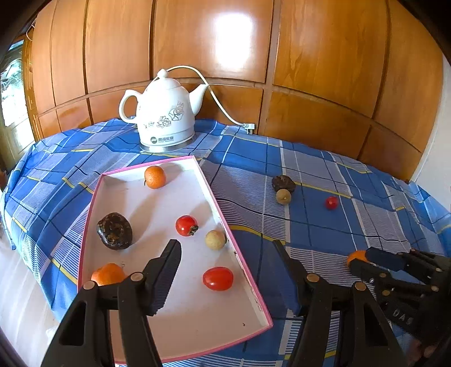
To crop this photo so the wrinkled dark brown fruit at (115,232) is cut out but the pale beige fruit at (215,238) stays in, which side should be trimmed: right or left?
Left
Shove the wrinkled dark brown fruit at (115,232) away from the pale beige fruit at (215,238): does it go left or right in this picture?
Left
